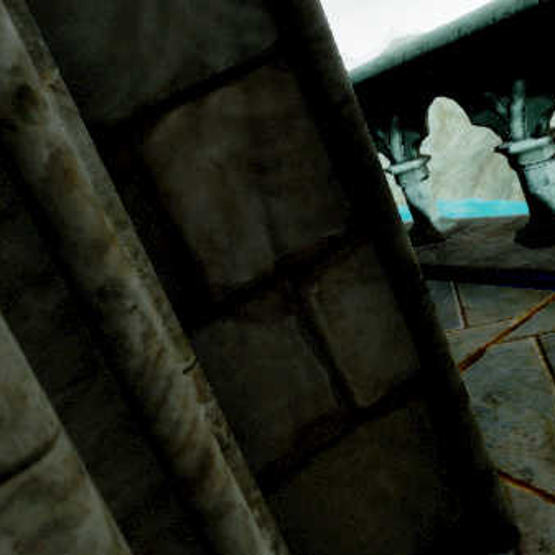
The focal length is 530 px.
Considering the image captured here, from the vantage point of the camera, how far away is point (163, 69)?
1.07 metres

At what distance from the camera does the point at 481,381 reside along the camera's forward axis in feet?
7.99

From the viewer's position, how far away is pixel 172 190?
1106mm

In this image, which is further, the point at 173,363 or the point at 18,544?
the point at 173,363

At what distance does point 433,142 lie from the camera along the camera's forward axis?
29.2 metres

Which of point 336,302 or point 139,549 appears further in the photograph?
point 336,302

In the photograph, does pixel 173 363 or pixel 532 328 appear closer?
pixel 173 363

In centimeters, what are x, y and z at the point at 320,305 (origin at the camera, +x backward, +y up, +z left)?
(-131, -6, -9)

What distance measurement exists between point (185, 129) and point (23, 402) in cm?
76

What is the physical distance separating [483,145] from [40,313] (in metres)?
27.8

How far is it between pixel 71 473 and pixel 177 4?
0.96 m

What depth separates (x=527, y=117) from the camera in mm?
2984

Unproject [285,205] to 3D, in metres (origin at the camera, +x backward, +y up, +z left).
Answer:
(-1.25, 0.17, -0.01)

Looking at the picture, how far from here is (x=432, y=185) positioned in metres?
27.3

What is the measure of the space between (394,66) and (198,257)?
8.42ft

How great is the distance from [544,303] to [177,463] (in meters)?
2.56

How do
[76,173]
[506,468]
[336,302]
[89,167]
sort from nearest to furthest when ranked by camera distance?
[76,173] < [89,167] < [336,302] < [506,468]

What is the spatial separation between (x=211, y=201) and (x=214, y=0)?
0.44 m

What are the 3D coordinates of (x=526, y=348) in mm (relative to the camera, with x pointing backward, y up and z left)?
(-2550, -302, -1047)

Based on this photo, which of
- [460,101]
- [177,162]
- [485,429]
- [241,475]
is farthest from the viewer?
[460,101]

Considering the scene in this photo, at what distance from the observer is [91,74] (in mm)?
1004

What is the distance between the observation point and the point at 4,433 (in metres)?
0.48

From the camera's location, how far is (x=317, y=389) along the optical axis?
1313mm
